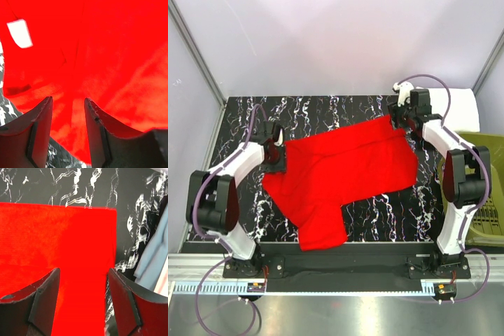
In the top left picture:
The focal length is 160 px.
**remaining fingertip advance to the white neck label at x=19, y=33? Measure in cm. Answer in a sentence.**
The approach depth from the fingertips to the white neck label at x=19, y=33 is about 5.8 cm.

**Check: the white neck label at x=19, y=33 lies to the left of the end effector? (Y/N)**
Y

